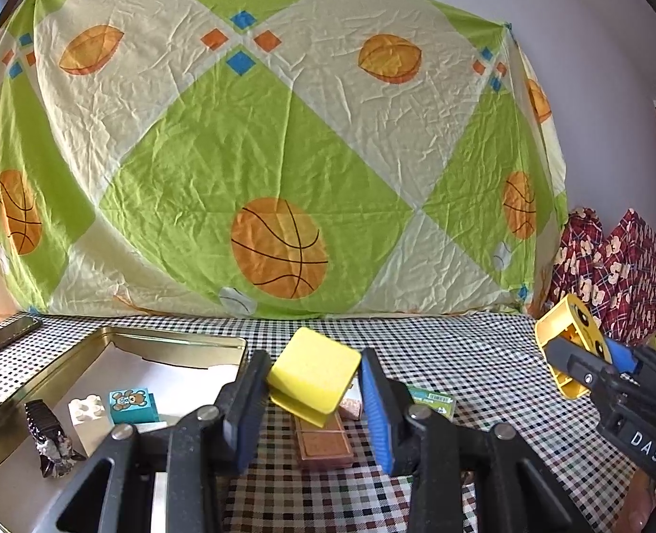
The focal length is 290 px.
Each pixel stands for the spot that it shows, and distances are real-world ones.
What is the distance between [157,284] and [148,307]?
0.049 metres

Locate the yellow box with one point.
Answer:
[574, 339]

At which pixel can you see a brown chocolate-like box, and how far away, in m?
(324, 446), 0.194 m

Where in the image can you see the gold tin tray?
(4, 415)

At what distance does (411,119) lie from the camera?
1.518 feet

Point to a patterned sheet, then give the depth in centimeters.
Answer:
[274,173], 41.7 centimeters

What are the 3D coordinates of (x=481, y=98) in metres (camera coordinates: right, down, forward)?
(0.338, -0.371, 0.495)

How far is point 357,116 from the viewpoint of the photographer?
437mm

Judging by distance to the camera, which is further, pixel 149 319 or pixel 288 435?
pixel 149 319

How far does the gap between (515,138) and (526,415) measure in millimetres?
596

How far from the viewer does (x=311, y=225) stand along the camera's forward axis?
0.448m

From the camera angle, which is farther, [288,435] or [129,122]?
[129,122]

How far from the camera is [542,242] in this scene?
2.078 ft

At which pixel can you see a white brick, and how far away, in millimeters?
(89, 408), 146 millimeters

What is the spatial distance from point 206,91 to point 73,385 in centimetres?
43.7

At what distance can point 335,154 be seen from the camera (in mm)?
438

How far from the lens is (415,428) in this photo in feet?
0.229

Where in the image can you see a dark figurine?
[49,439]

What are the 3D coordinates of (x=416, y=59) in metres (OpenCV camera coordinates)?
(0.178, -0.408, 0.446)

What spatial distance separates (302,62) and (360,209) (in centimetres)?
27.3

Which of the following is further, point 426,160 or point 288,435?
point 426,160

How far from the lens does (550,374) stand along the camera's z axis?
0.325m

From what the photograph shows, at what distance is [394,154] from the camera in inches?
18.31
